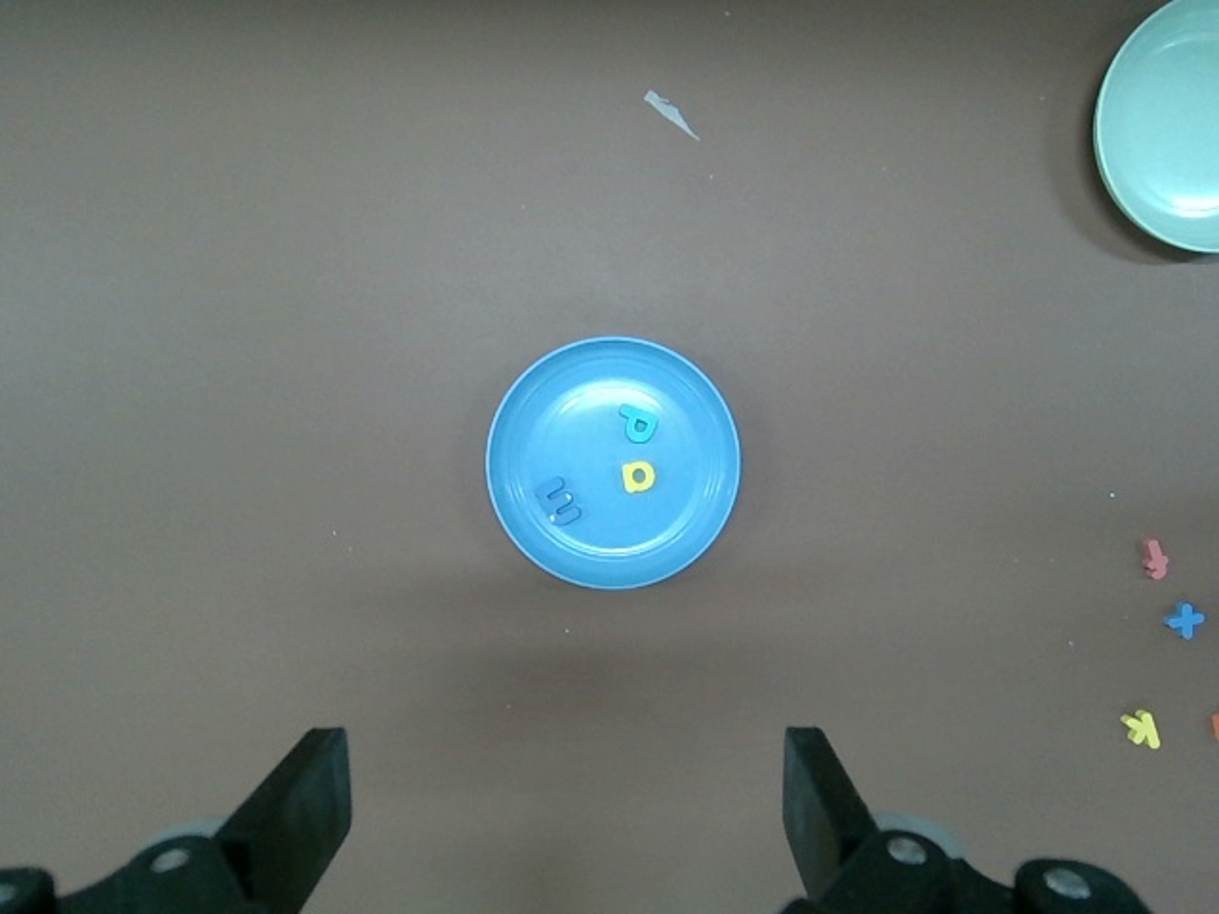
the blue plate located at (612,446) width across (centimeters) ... 20
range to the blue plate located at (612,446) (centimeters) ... 59
